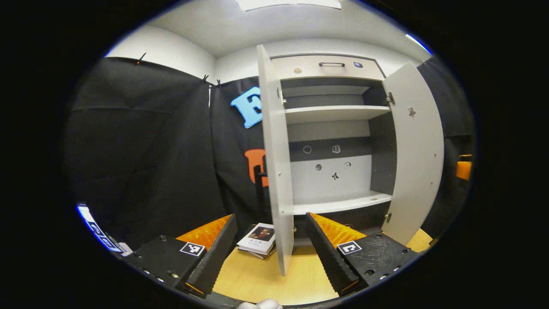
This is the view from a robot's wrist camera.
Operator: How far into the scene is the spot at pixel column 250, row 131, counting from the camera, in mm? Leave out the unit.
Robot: 930
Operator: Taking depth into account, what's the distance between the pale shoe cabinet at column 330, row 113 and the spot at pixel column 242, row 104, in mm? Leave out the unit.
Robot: 687
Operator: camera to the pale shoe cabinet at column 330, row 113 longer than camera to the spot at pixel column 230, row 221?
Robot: yes
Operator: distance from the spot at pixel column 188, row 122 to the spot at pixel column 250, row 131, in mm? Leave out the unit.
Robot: 443
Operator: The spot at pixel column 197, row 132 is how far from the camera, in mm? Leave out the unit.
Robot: 842
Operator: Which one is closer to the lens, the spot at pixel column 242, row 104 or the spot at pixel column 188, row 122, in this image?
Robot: spot at pixel column 188, row 122
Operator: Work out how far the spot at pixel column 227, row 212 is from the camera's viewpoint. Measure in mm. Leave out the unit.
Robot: 986
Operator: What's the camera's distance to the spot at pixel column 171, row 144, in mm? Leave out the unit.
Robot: 657
